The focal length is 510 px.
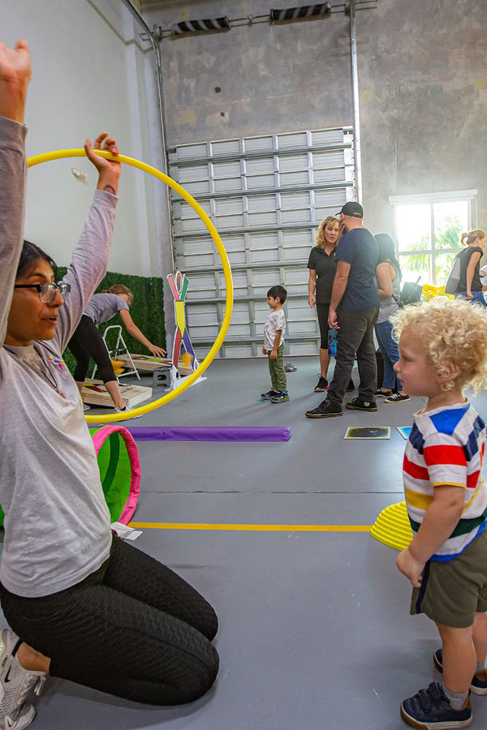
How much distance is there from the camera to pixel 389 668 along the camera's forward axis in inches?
61.8

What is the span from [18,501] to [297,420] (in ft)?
11.7

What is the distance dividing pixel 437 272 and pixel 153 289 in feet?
18.6

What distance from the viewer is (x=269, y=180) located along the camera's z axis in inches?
399

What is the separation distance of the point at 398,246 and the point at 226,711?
972 cm

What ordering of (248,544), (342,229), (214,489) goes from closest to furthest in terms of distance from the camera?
(248,544) < (214,489) < (342,229)

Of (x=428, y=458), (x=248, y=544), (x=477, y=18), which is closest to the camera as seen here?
(x=428, y=458)

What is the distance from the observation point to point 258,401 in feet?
18.7

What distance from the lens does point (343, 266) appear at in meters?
4.55

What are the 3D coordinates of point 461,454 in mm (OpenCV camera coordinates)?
(509, 209, 1186)

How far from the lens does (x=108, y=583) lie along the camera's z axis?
62.9 inches

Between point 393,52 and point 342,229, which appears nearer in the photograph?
point 342,229

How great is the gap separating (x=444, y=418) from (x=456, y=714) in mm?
807

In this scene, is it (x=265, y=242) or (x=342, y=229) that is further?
(x=265, y=242)

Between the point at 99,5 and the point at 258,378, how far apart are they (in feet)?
24.2

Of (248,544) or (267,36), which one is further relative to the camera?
(267,36)

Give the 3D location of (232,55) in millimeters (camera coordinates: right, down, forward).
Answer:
(-218, -6172, 10117)

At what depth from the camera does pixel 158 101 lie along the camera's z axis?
1051 centimetres

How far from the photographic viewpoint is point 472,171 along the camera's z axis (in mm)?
9539

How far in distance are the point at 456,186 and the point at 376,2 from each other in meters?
3.79

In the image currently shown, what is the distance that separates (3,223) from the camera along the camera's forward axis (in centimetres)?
95

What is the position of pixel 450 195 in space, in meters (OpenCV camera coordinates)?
(3.91, -3.22, 9.62)

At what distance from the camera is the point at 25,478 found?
1.31 m
